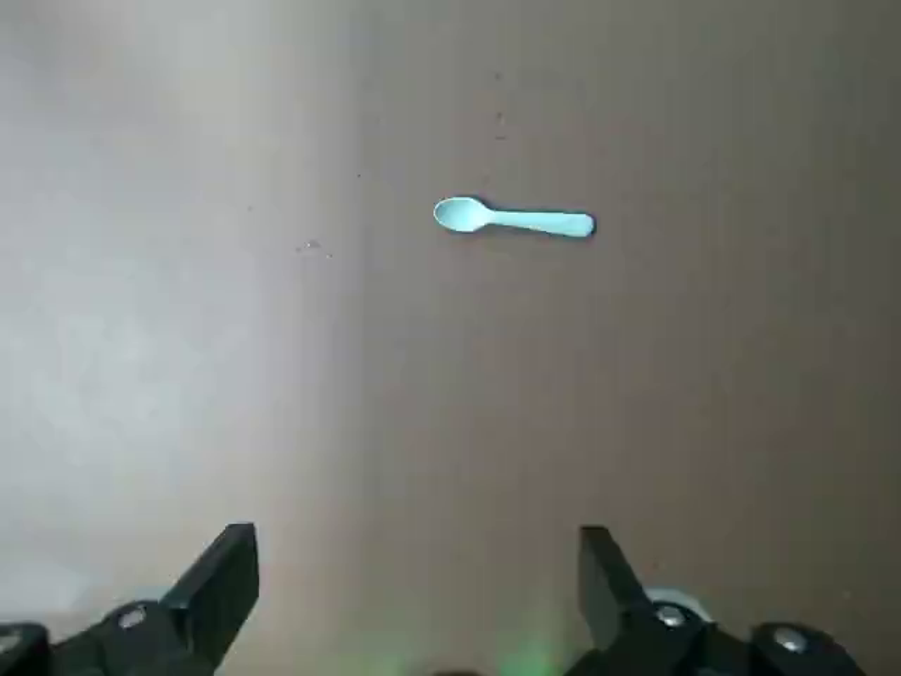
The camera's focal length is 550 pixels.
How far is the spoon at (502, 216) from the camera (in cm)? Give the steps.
Physical size ≈ 15.7 cm
Endpoints: (434, 213), (593, 220)
Apparent size = √((593 - 434)² + (220 - 213)²) = 159 px
Distance = focal length × physical size / apparent size = 550 × 15.7 / 159 = 54.3 cm
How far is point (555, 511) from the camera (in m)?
0.60
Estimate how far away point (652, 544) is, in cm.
60.7
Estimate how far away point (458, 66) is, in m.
0.52
